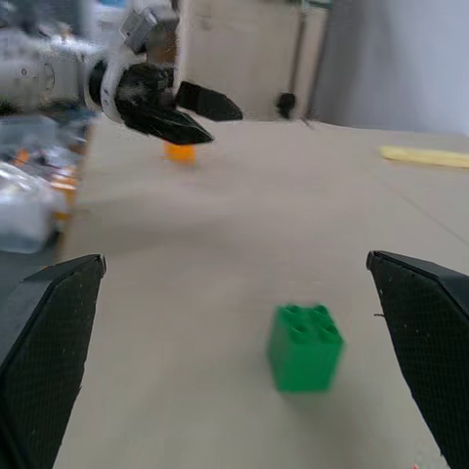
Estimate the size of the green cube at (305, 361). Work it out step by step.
Actual span ~ 4.8 cm
Edge pixels: (305, 307), (305, 392)
Span in pixels = 392 - 307 = 85 px
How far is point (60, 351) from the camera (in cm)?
7.3
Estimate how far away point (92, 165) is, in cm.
47.0
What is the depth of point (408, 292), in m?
0.084
